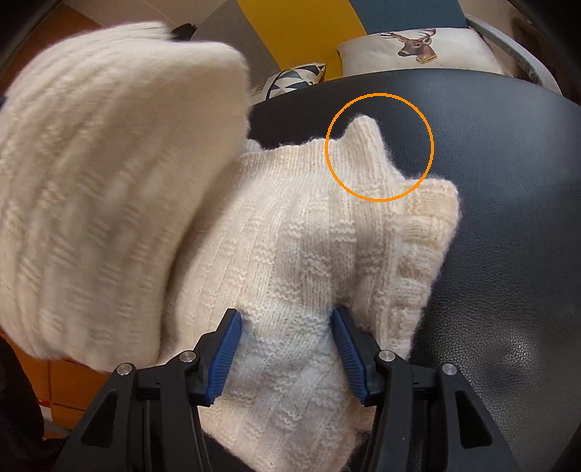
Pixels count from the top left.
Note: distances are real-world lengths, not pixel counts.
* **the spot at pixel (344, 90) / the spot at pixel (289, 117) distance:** 0.097 meters
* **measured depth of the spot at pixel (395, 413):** 0.045 meters
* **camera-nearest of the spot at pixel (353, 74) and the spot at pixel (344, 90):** the spot at pixel (344, 90)
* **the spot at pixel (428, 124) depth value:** 0.166 meters
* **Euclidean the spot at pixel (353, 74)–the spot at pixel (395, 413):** 0.685 meters
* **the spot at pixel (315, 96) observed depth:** 0.290 meters
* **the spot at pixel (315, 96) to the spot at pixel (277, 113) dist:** 0.070 meters
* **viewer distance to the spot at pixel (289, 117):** 0.294 meters
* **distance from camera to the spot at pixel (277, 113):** 0.324 meters
